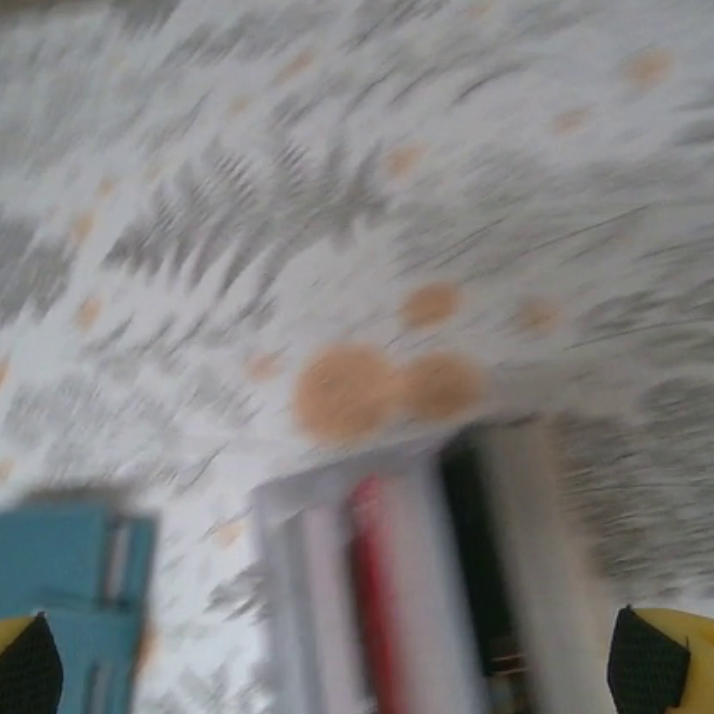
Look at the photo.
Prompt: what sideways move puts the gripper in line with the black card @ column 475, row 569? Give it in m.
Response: Estimate: 0.040 metres to the right.

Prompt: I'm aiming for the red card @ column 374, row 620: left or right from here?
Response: Pretty sure it's right.

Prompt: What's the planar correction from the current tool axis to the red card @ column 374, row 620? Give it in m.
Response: It's 0.014 metres to the right and 0.079 metres down.

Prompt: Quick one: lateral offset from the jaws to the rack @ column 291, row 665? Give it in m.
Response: 0.014 metres to the left or so.

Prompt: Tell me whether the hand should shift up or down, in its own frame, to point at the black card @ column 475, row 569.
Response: The gripper should go down.

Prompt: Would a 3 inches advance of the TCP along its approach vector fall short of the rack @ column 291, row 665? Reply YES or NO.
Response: YES

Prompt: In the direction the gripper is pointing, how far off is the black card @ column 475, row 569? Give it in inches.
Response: Roughly 3.0 inches.

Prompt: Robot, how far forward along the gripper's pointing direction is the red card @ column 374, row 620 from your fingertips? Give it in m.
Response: 0.085 metres along the approach axis.

